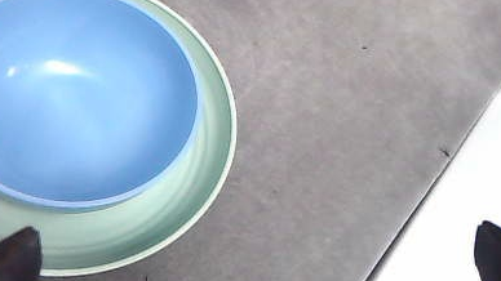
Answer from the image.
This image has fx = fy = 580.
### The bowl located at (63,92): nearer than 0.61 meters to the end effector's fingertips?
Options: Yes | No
Yes

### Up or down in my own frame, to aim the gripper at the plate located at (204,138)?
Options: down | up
down

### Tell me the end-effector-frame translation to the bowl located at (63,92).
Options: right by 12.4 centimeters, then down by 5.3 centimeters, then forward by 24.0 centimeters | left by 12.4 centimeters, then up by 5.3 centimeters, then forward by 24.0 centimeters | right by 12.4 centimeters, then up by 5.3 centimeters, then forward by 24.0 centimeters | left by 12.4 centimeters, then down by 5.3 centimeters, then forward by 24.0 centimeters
left by 12.4 centimeters, then down by 5.3 centimeters, then forward by 24.0 centimeters

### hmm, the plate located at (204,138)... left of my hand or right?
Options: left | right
left

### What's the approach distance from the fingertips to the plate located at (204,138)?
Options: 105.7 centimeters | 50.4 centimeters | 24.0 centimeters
24.0 centimeters

